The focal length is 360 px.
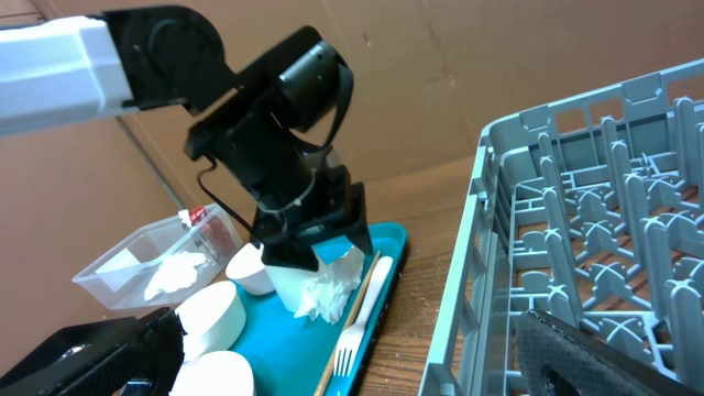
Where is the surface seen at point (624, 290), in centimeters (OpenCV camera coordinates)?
(19.8, 6.8, 25.5)

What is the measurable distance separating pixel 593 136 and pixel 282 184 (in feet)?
1.087

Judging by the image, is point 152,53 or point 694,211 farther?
point 694,211

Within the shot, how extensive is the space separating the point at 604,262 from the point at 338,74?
0.895 feet

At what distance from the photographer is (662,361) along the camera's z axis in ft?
0.698

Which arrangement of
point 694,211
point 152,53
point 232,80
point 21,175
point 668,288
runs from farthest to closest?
point 21,175, point 694,211, point 232,80, point 152,53, point 668,288

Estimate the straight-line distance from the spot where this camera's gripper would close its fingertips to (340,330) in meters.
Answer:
0.302

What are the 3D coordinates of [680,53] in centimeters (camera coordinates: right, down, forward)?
(40.6, -17.6, 43.4)

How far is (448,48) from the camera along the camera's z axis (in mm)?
531

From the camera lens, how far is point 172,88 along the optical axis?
0.232 m

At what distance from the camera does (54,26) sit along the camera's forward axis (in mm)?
205

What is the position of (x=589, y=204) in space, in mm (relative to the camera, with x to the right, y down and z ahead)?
(228, 7, 336)

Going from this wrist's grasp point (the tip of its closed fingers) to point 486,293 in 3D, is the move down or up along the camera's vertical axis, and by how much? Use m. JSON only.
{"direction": "down", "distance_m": 0.035}

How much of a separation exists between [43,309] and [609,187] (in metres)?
1.060

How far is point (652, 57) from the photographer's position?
1.464ft

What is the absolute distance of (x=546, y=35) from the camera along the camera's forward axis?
1.562 ft

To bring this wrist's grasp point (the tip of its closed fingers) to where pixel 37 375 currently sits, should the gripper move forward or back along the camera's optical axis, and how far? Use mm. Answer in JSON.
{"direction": "back", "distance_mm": 36}

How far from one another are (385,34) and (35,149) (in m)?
0.826

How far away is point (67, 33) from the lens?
8.07 inches

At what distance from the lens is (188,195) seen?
3.352 feet

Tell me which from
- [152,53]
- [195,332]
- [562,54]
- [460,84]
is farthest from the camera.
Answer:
[460,84]

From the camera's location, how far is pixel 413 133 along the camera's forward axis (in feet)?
2.063

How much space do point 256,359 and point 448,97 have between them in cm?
46.5

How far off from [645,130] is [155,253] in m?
0.933

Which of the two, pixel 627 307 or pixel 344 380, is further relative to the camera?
pixel 344 380

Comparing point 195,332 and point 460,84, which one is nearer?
point 195,332

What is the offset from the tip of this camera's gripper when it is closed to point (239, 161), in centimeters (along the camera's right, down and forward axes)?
(-8.2, -6.2, 17.4)
